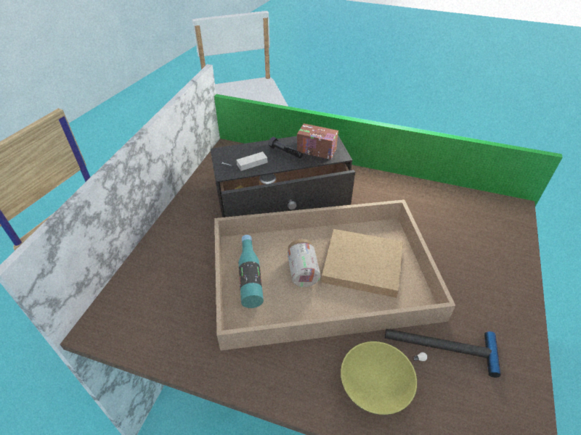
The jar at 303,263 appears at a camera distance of 1.18 m.
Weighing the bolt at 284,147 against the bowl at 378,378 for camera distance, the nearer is the bowl.
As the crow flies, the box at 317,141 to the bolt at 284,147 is 0.11 m.
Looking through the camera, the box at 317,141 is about 1.34 m away.
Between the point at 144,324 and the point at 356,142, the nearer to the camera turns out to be the point at 144,324.
